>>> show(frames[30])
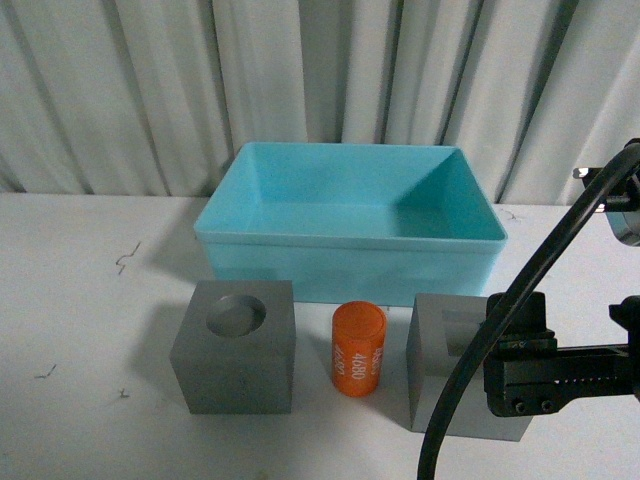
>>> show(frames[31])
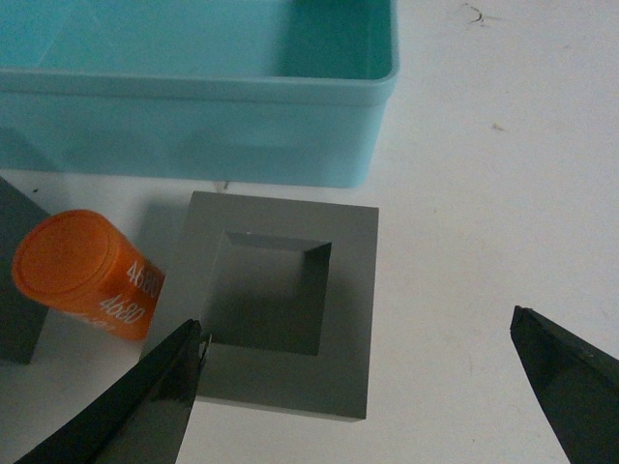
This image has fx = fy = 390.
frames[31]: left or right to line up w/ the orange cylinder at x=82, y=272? It's left for the orange cylinder at x=82, y=272.
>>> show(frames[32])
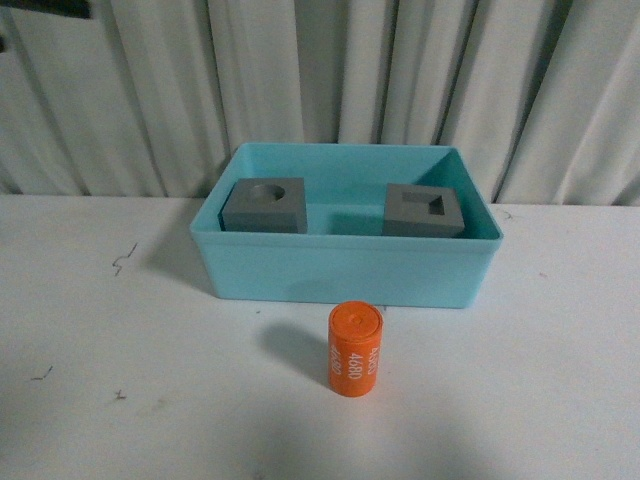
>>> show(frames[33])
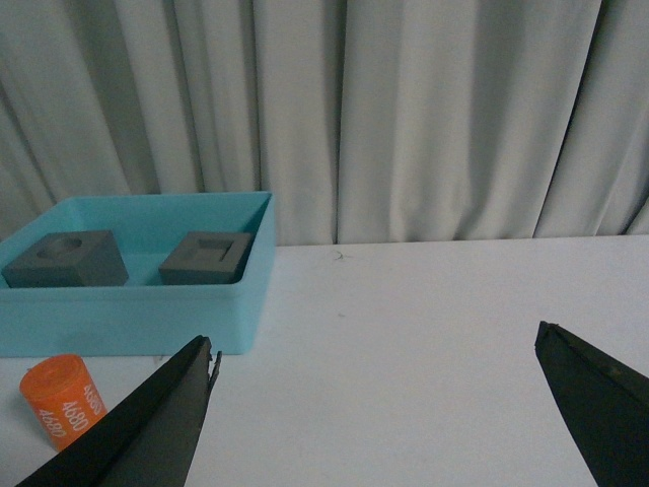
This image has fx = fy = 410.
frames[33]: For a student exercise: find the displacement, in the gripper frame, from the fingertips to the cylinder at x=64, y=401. Travel 21.9cm to the left, 19.9cm down and 14.1cm forward.
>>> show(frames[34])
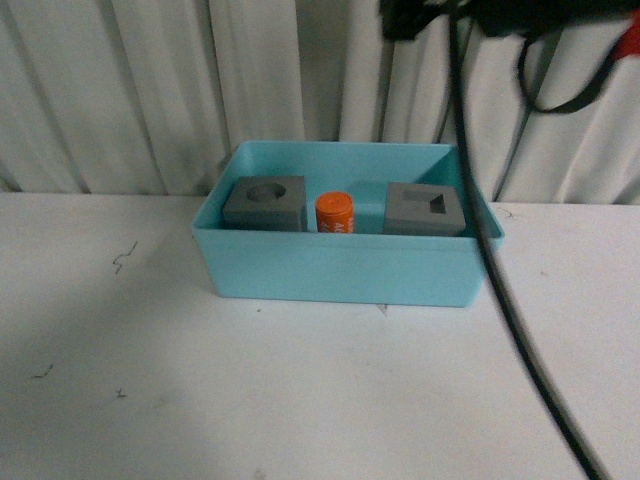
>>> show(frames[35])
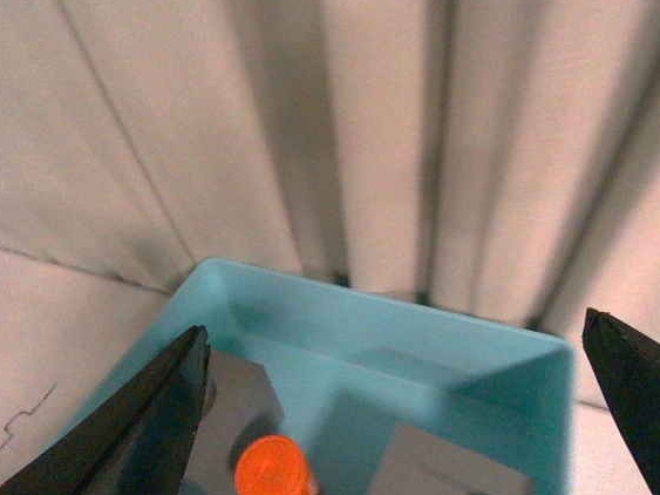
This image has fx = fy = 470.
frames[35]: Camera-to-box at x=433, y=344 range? It's roughly 35.8cm from the lens.
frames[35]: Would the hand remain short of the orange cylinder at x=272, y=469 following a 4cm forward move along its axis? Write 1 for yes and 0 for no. 1
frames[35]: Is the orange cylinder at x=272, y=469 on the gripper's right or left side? It's left for the orange cylinder at x=272, y=469.
